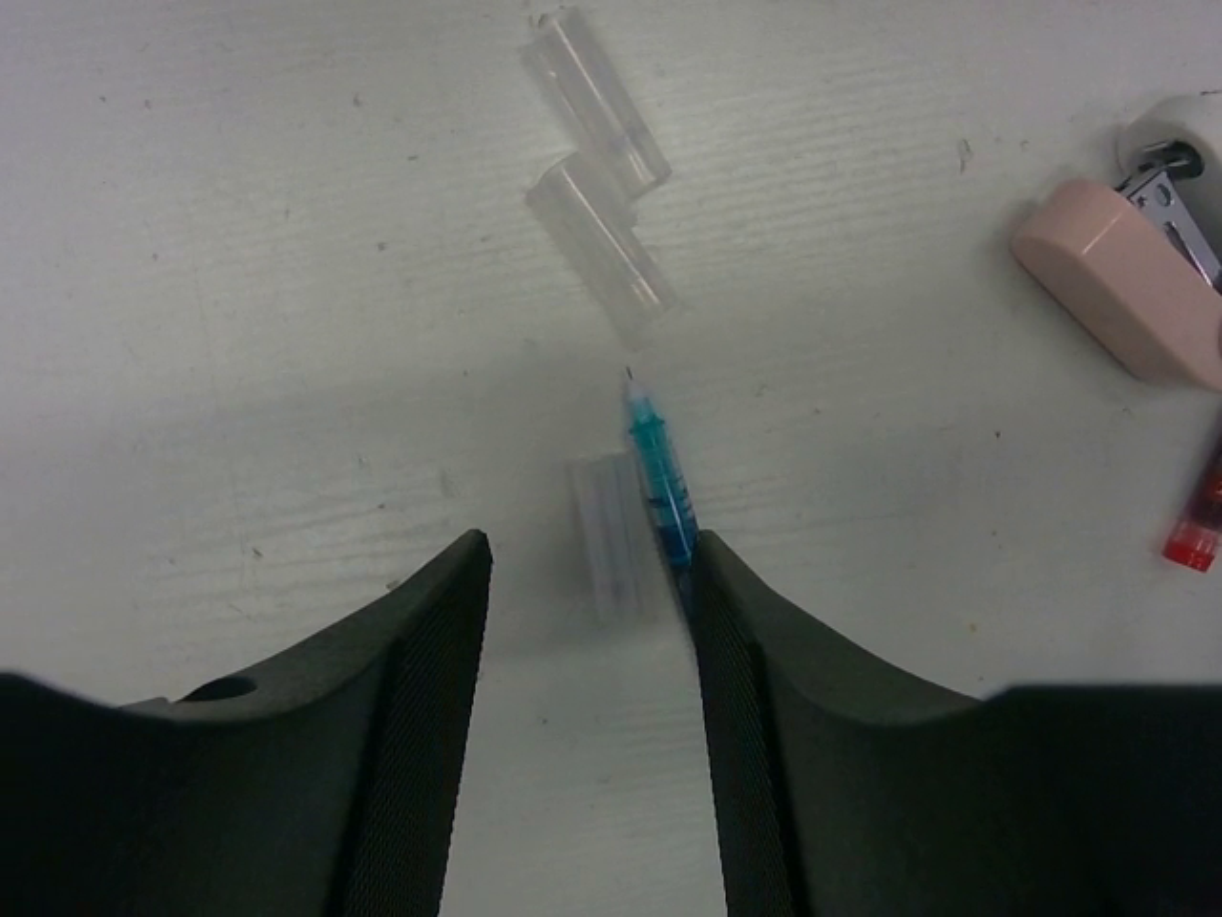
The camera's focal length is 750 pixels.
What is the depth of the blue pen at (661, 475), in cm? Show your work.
True size ≈ 4.7 cm
Edge pixels: (635, 381), (687, 569)
Apparent size = sqrt((687 - 635)^2 + (569 - 381)^2) = 195 px
Depth = focal length * true size / apparent size = 750 * 4.7 / 195 = 18.1 cm
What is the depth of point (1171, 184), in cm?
15.7
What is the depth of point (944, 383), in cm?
18.2
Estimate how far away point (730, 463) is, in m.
0.182
